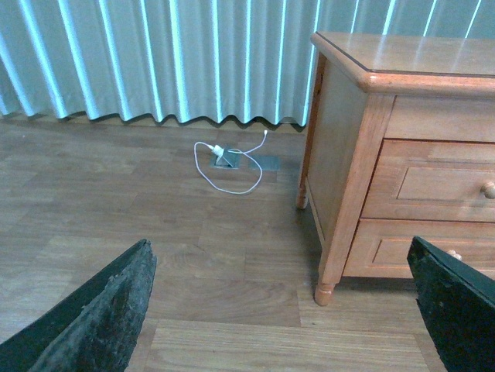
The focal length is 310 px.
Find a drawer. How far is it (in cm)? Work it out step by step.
Location: (423, 180)
Edge pixels: (372, 179), (488, 182)
Apparent size = √((488 − 372)² + (182 − 179)²) = 116 px
Physical size ≈ 18.8 cm
Distance = focal length × physical size ÷ apparent size = 310 × 18.8 ÷ 116 = 50.2 cm
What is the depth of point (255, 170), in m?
1.194
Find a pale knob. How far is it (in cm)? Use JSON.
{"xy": [489, 187], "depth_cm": 48.3}
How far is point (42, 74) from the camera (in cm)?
136.5
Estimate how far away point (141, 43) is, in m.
1.292
